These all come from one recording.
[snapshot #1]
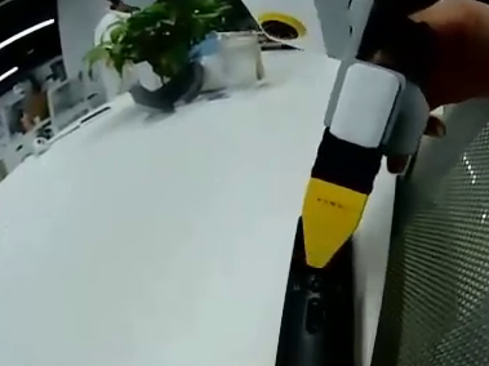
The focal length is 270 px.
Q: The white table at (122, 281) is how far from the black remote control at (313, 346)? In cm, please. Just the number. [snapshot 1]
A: 16.0
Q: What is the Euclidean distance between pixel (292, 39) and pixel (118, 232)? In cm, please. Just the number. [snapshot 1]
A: 22.1
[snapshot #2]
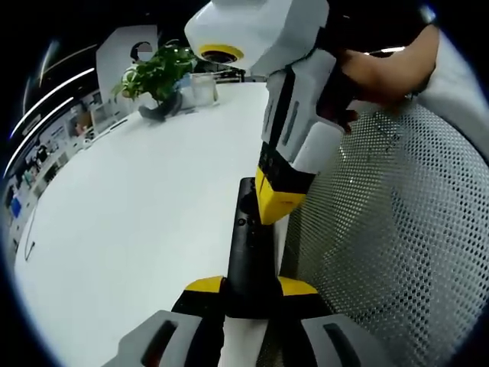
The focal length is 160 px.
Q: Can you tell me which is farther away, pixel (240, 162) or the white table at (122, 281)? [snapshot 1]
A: pixel (240, 162)
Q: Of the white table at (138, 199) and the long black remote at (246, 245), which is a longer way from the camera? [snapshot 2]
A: white table
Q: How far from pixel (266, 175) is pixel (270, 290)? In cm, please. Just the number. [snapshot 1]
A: 13.5
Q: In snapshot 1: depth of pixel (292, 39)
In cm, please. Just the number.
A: 14.5
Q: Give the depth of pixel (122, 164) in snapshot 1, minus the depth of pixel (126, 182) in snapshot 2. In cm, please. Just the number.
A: 16.3
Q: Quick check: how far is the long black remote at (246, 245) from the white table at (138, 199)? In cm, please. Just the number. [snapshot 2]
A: 18.3
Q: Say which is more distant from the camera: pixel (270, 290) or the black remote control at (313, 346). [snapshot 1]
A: pixel (270, 290)
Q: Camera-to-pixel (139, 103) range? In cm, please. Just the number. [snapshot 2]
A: 45.9
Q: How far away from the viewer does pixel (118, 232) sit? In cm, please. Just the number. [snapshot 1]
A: 24.7
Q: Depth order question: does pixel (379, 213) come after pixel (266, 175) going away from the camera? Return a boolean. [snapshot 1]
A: false
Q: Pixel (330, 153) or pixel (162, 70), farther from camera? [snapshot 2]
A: pixel (162, 70)
